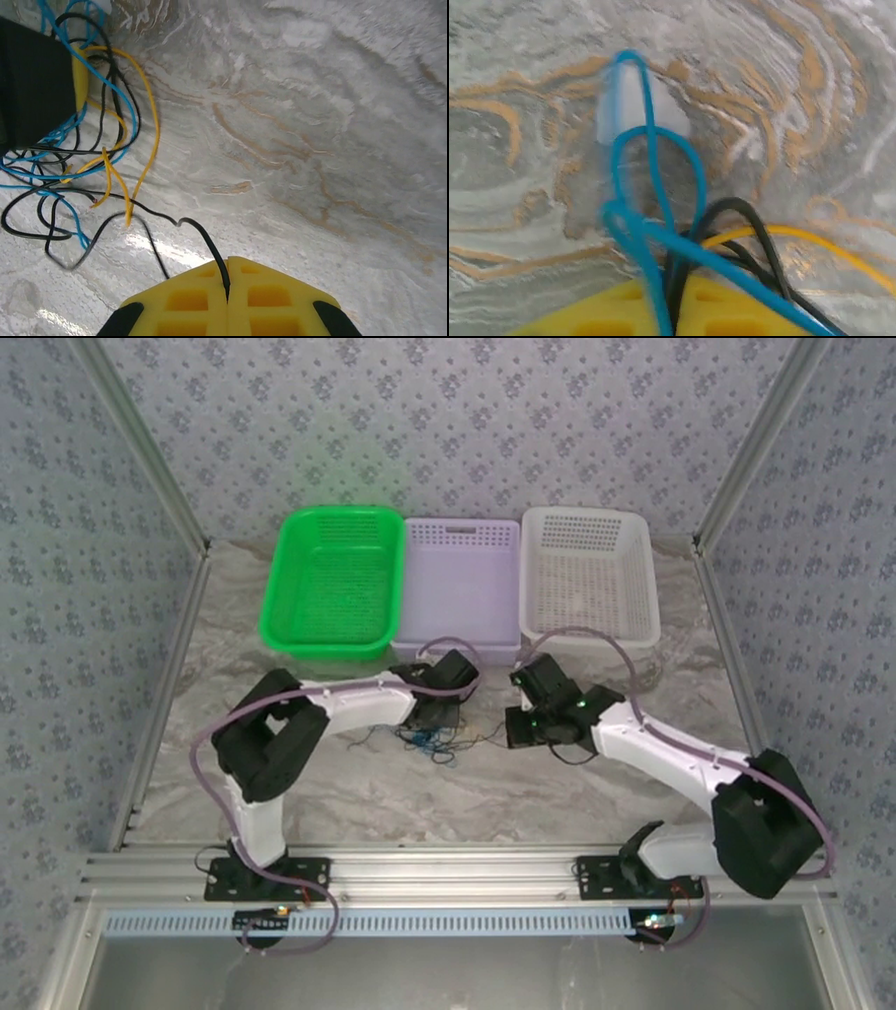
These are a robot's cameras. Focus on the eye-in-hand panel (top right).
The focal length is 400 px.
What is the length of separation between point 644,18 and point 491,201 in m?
0.06

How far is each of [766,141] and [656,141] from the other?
0.03 metres

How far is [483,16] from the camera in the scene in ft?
0.28

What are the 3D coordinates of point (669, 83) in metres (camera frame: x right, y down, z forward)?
(-0.001, -0.019, 0.091)

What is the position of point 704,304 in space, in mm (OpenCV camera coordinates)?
(6, 26, 77)

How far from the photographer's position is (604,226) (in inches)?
3.69

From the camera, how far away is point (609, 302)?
0.08 metres

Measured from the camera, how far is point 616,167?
9.2 centimetres

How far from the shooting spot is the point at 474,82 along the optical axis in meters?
0.09

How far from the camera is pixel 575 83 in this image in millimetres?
90

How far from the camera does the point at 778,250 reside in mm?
97

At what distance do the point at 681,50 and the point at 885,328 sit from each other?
0.08 meters

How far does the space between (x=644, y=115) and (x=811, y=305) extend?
0.201ft

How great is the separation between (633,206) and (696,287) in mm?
23

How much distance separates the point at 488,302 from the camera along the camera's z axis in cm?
9.4

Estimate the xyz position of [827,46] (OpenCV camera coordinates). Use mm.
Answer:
(36, -28, 92)

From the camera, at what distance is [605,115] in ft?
0.30

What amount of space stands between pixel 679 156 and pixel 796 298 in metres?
0.04
